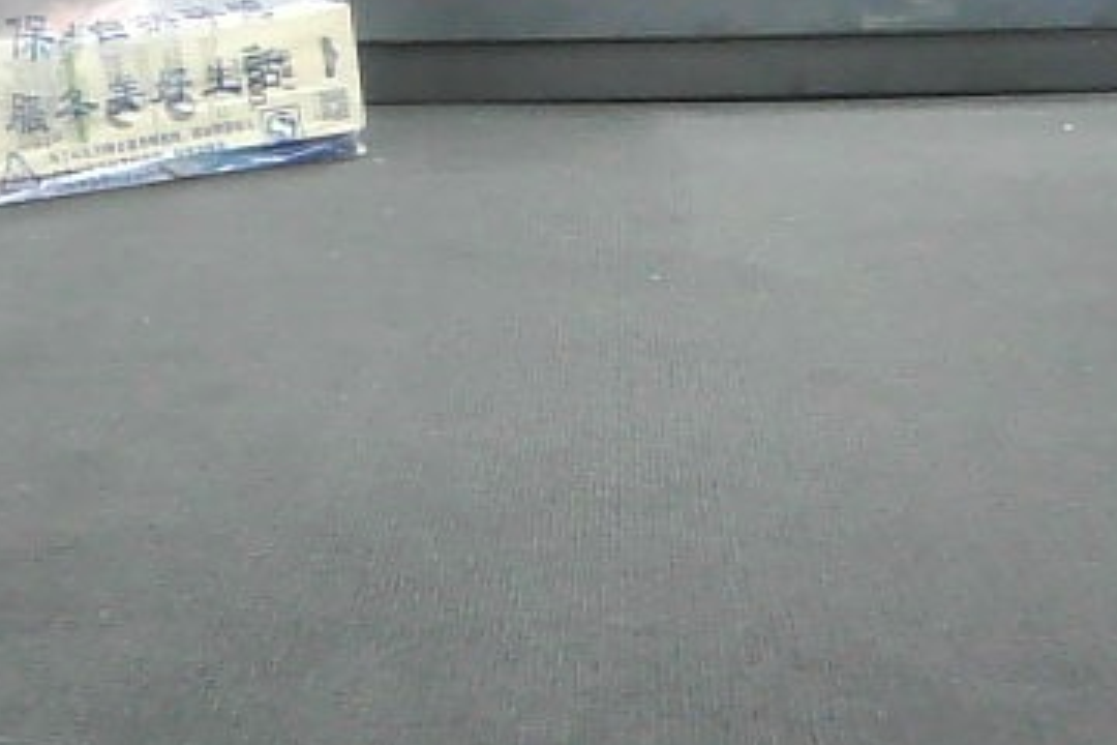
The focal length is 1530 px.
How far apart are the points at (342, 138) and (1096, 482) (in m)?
0.566
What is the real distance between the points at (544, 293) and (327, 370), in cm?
13.0
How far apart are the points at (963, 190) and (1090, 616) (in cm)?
44.5
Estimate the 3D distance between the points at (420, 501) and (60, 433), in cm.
14.0
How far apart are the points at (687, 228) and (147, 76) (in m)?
0.316
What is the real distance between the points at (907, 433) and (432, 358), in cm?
18.6
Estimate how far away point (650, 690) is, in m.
0.360
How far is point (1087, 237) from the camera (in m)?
0.709
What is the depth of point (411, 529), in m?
0.439
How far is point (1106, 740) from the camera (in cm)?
33.7
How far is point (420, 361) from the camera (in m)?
0.571
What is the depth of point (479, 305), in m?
0.639
